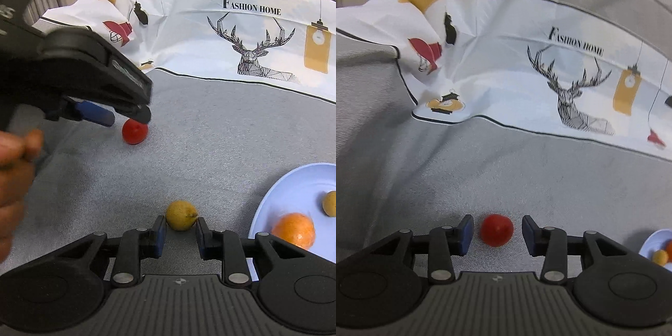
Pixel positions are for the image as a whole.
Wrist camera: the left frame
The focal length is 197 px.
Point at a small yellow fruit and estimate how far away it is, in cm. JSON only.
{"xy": [182, 215], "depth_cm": 14.3}
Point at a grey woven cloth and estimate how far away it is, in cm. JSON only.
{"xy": [209, 135], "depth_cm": 23.5}
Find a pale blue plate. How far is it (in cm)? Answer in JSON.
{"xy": [300, 178], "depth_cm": 17.1}
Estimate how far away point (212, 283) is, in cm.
5.6
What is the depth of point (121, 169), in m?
0.22
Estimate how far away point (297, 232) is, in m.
0.13
